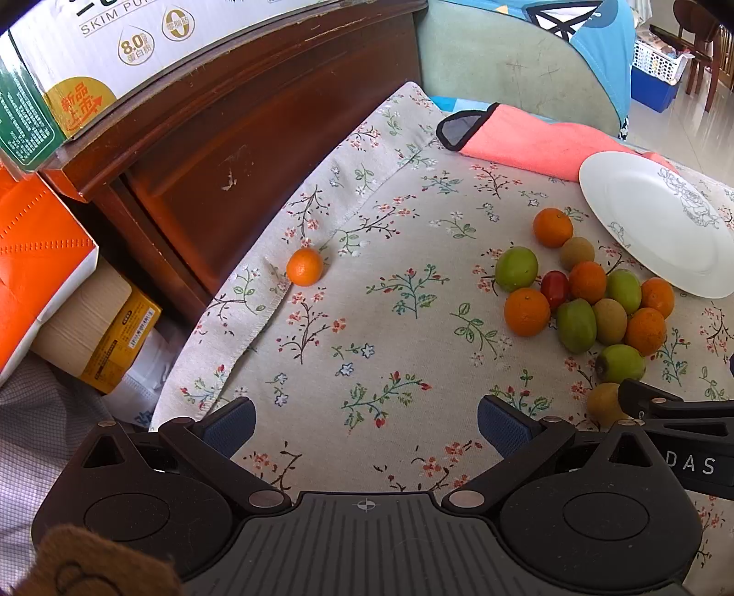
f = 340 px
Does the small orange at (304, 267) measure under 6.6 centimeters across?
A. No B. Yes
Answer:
B
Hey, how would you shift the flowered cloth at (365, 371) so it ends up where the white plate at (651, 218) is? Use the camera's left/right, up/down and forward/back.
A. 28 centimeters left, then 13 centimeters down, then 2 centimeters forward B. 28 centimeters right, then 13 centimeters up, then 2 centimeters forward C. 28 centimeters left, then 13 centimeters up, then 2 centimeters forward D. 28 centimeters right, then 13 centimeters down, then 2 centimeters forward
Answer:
B
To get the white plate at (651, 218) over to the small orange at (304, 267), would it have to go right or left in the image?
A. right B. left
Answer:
B
